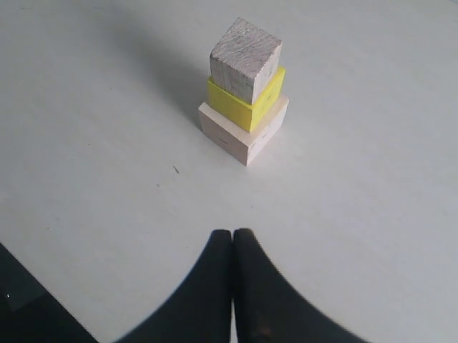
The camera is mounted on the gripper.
Which of the two, the wood cube at pixel column 245, row 56 or the yellow cube at pixel column 245, row 114, is further from the camera?
The yellow cube
What's the actual width across the wood cube at pixel column 245, row 56 (cm)? No need to be exact. Say it as you would aloud.
Six centimetres
Can you estimate how far the yellow cube at pixel column 245, row 114 is from the wood cube at pixel column 245, row 56 (cm)? No need to be exact. Say it as you would aloud.
Seven centimetres
